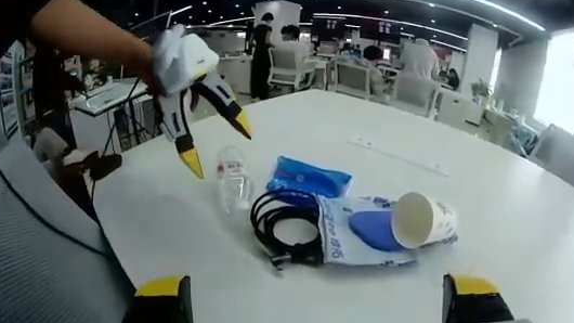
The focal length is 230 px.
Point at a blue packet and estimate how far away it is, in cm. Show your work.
Position in the image: (296, 175)
Endpoints: (273, 173), (345, 192)
Size in the image = √((345 − 273)² + (192 − 173)²) = 74 px
Physical size ≈ 12.8 cm
Depth = focal length × physical size ÷ size in the image = 230 × 12.8 ÷ 74 = 39.8 cm
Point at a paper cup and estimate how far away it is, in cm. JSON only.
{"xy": [424, 220], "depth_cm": 25.3}
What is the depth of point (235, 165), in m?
0.346
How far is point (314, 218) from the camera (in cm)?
33.1
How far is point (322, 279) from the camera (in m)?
0.251
